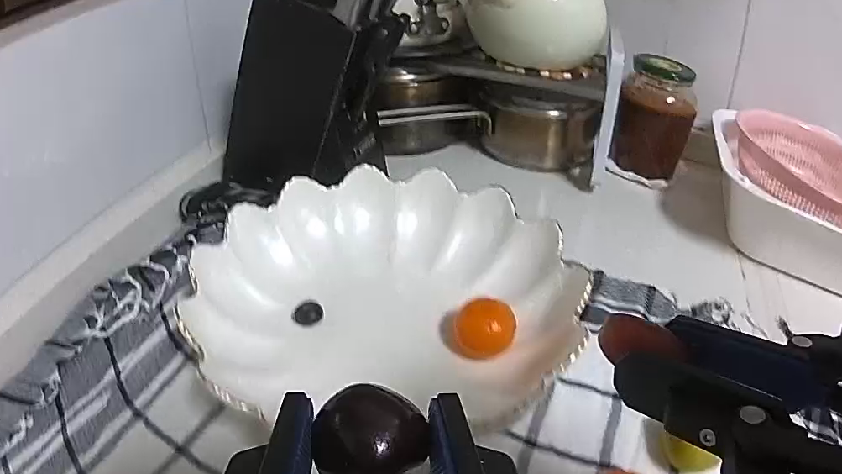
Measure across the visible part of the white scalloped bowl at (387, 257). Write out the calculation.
Real span: about 27.1 cm
Edge pixels: (195, 290), (583, 304)
Apparent span = sqrt((583 - 195)^2 + (304 - 290)^2) = 388 px
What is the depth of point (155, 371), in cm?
37.0
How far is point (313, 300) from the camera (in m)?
0.413
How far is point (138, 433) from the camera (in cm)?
32.6
